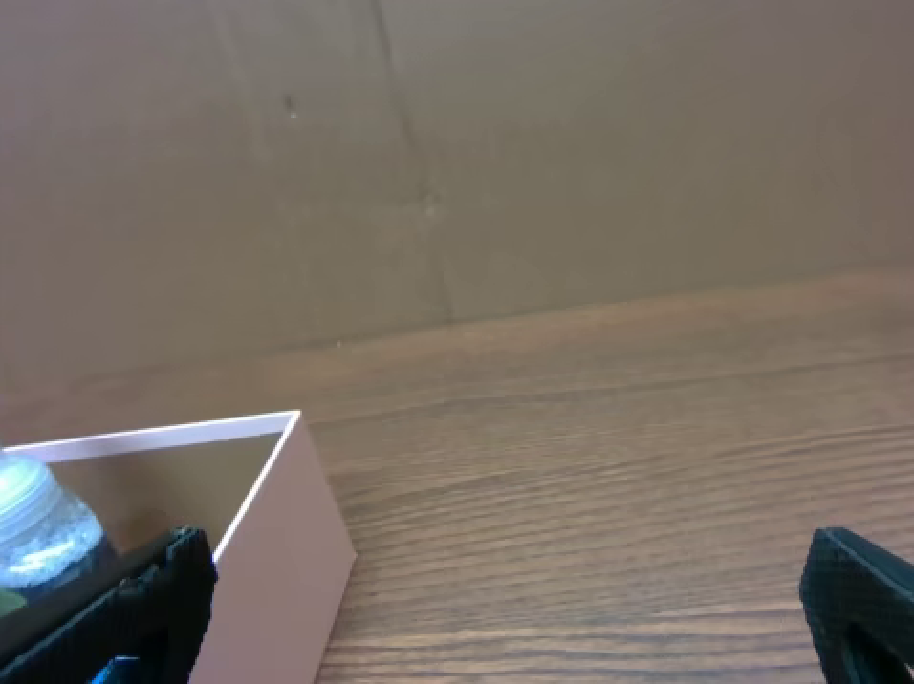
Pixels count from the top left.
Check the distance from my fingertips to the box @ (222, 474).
I'd put it at 29.3 cm.
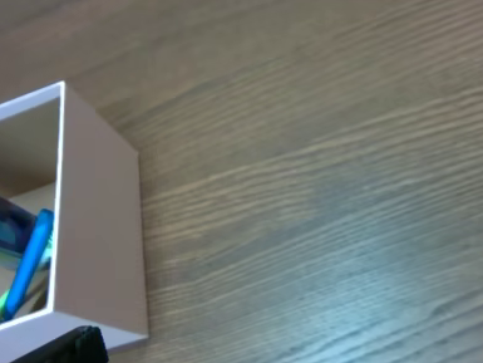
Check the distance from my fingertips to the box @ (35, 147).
I'd put it at 36.7 cm.
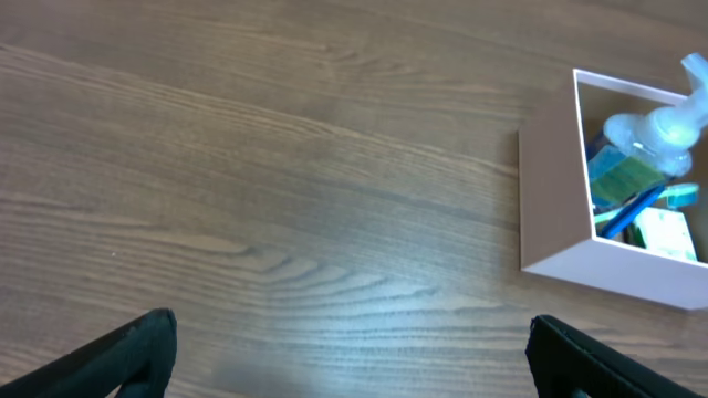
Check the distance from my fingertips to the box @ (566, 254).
I'd put it at 27.8 cm.
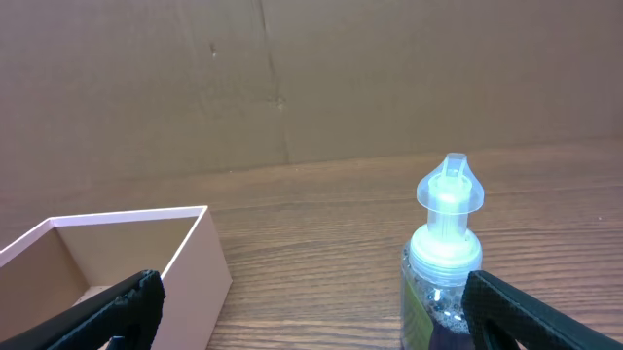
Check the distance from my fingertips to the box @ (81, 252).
I'd put it at 38.2 cm.
